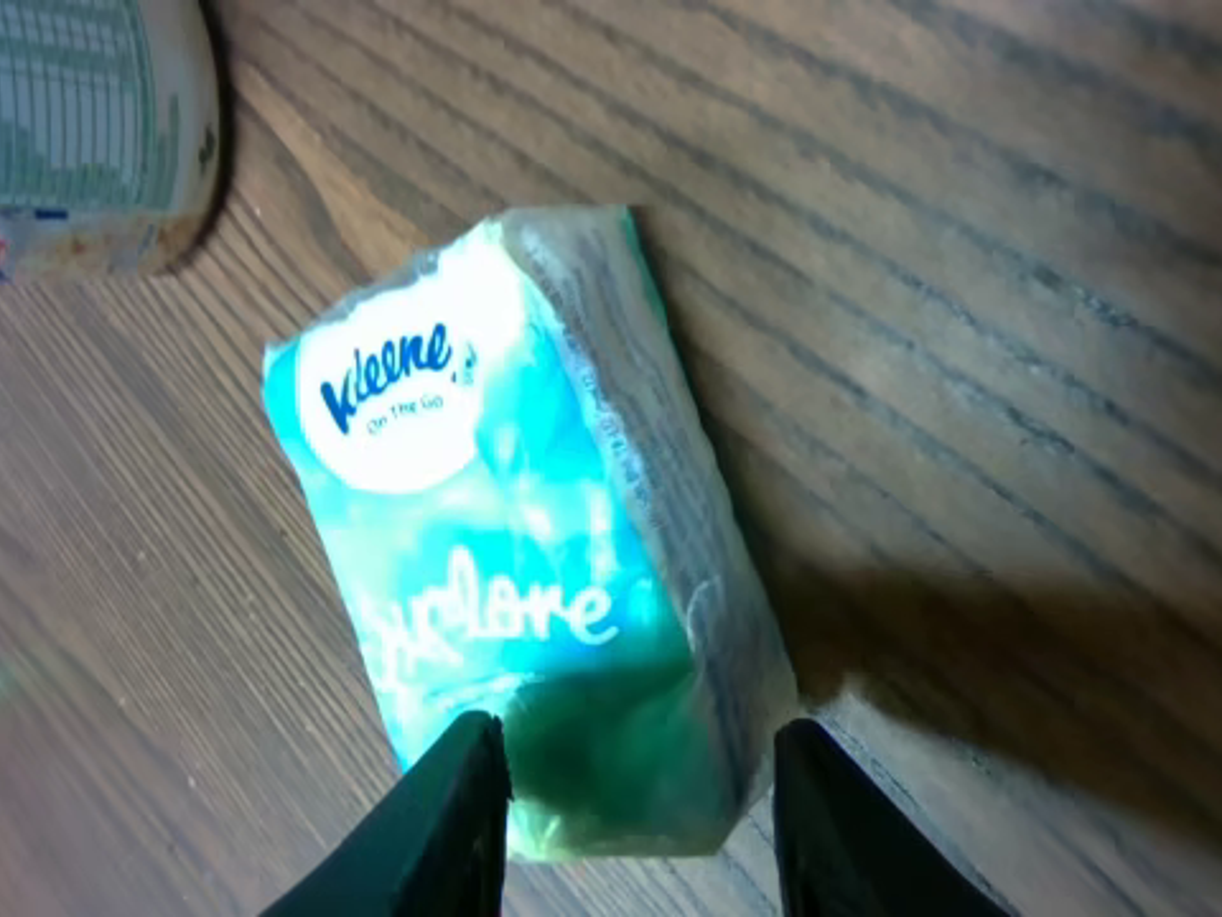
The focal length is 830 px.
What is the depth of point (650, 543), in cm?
8.6
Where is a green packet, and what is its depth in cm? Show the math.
Position in the image: (482, 408)
Opposite edges: (427, 252), (641, 854)
Apparent size = sqrt((641 - 427)^2 + (854 - 252)^2) = 639 px
Actual size: about 7.1 cm
Depth = focal length * actual size / apparent size = 830 * 7.1 / 639 = 9.2 cm
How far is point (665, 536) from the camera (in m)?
0.088
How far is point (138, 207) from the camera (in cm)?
14.1
